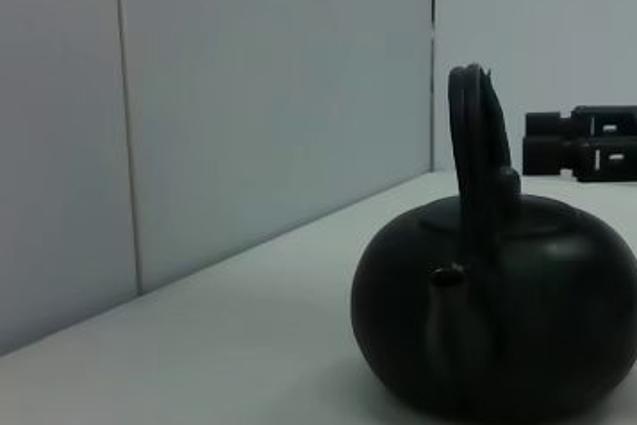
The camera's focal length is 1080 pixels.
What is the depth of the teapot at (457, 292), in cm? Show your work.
Actual size ≈ 11.5 cm
Edge pixels: (369, 365), (566, 203)
Apparent size = √((566 − 369)² + (365 − 203)²) = 255 px
Distance from the camera = focal length × actual size ÷ apparent size = 1080 × 11.5 ÷ 255 = 48.7 cm
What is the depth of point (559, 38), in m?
0.912
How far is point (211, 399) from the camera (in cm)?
52.7
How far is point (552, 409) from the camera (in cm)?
46.6
